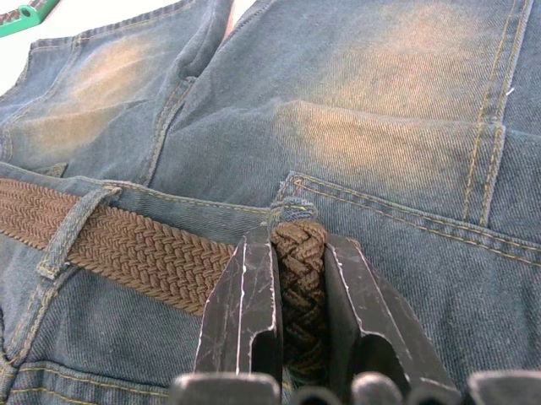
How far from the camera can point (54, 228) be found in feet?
0.515

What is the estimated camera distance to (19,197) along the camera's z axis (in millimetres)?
192

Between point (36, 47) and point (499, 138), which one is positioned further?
point (36, 47)

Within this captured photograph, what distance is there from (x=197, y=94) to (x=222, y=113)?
0.102ft

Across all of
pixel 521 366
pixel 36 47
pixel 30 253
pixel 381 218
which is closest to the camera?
pixel 521 366

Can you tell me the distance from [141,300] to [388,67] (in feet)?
0.597

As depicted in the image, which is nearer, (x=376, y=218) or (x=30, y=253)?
(x=376, y=218)

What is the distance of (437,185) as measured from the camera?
0.446ft

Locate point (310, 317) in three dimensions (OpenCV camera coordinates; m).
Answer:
(0.009, 0.026, 0.074)

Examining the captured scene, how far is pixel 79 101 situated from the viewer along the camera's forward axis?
29.3cm

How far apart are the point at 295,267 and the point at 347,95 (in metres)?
0.139

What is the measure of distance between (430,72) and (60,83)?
0.338 metres

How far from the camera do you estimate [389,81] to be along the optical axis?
0.612 ft

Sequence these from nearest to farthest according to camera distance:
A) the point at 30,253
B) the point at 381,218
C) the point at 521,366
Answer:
the point at 521,366 < the point at 381,218 < the point at 30,253

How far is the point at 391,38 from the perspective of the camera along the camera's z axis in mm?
206

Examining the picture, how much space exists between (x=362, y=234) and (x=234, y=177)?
73mm

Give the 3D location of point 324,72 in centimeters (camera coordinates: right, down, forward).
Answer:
(3.4, -8.0, 20.6)

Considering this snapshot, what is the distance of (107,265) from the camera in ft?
0.420

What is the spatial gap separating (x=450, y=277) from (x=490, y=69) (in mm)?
120

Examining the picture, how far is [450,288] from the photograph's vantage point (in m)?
0.112

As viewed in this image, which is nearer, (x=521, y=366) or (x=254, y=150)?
(x=521, y=366)

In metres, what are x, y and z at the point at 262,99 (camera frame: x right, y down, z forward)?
(-0.004, -0.064, 0.208)

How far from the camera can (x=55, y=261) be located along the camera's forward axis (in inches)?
6.04
